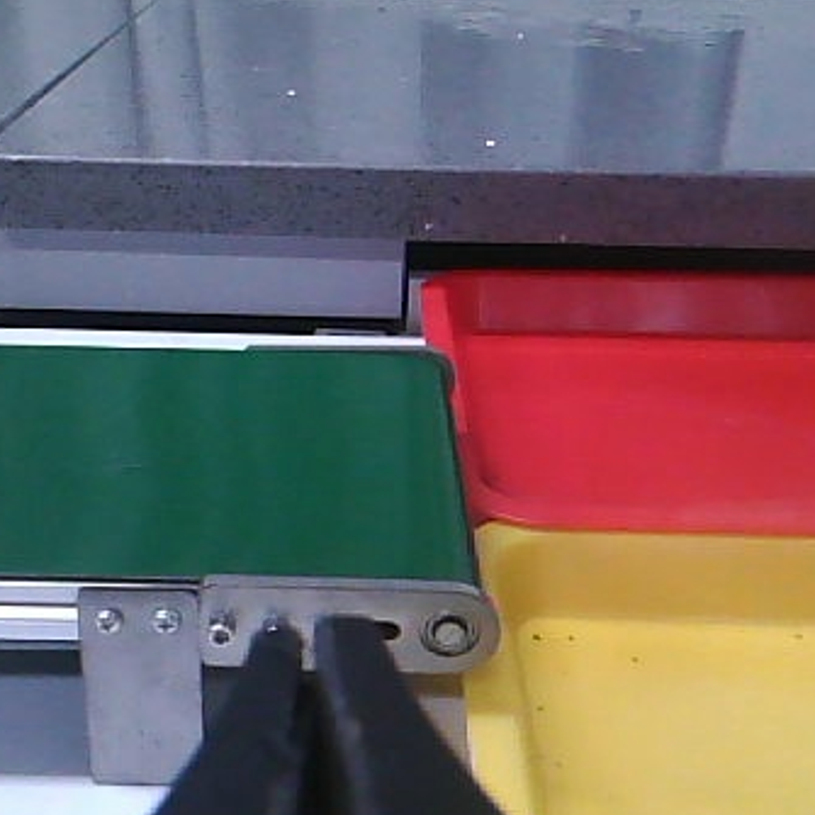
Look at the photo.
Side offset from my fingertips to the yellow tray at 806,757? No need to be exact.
Seen from the wrist camera, the yellow tray at 806,757 is offset from the fingertips by 14cm to the right.
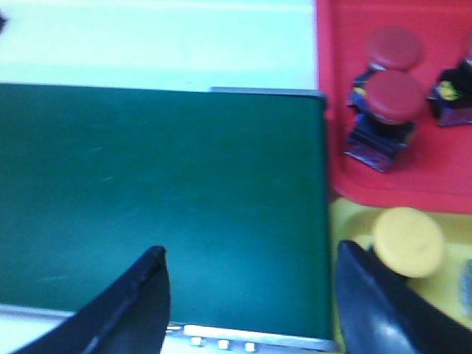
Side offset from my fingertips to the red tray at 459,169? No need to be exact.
Seen from the wrist camera, the red tray at 459,169 is offset from the fingertips by 16cm to the right.
